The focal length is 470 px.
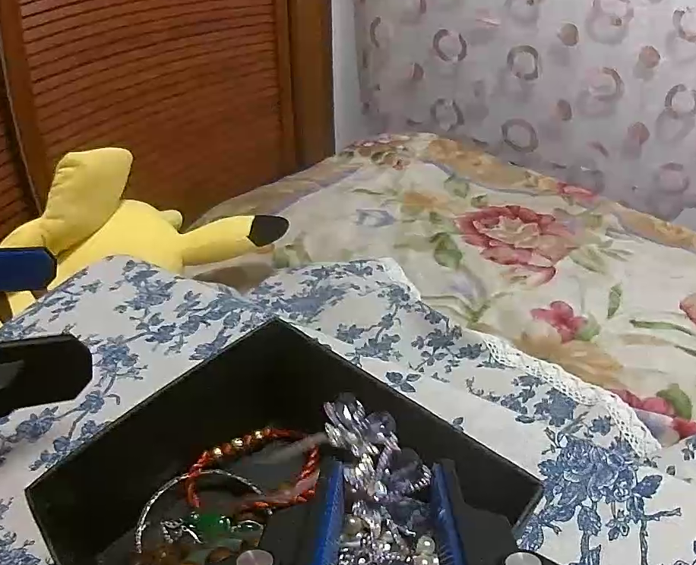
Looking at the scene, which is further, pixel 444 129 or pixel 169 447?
pixel 444 129

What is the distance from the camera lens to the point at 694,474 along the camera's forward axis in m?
0.364

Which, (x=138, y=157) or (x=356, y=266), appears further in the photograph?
(x=138, y=157)

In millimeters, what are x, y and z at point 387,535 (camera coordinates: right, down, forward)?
(10, 67, 111)

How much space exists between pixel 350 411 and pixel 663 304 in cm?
84.4

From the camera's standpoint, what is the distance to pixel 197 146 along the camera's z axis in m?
1.011

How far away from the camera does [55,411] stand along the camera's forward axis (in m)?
0.233

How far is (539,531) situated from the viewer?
16.0 centimetres

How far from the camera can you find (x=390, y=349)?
593 mm

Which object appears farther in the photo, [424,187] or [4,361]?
[424,187]

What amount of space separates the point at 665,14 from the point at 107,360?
1.926 metres

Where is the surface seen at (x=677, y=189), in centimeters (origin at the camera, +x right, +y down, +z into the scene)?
(128.1, -42.8, 150.4)

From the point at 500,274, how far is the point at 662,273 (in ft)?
1.262

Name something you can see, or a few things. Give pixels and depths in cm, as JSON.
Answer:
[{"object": "wooden wardrobe", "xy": [122, 21], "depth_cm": 73.3}, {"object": "pendant", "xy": [217, 524], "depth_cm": 15.7}, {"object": "box", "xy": [267, 351], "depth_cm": 19.6}, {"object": "purple flower hairpin", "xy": [369, 446], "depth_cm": 12.8}]

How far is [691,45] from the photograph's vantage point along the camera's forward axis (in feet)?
3.988

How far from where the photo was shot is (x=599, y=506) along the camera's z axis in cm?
16.5

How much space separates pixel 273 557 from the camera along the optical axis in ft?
0.241

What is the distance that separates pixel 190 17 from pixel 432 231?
0.714 m
